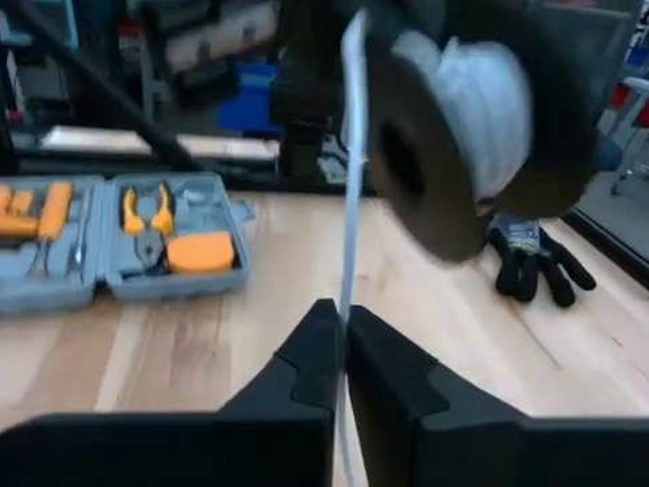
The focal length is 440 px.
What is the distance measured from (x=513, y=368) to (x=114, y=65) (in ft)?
7.400

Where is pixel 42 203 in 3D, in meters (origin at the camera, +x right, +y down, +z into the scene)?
(-0.288, -0.041, 0.429)

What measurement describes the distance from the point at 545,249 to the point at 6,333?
52.3 centimetres

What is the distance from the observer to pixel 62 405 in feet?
0.875

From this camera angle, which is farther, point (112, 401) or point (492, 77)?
point (112, 401)

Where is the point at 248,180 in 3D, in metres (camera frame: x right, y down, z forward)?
(-0.095, -0.078, 0.539)

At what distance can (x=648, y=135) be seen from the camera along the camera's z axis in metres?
2.812

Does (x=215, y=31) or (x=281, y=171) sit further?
(x=281, y=171)

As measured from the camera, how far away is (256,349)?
13.07 inches

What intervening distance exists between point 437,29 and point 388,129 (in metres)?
0.038

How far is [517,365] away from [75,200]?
449 mm

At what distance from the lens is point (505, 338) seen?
0.386m

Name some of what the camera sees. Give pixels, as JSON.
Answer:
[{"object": "cord strand", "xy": [349, 203]}]

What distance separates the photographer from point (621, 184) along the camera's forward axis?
2.907 metres

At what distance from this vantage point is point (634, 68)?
8.870 ft

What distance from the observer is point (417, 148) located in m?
0.121

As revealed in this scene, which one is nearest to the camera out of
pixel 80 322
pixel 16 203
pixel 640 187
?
pixel 80 322

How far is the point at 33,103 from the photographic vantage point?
214.6 cm
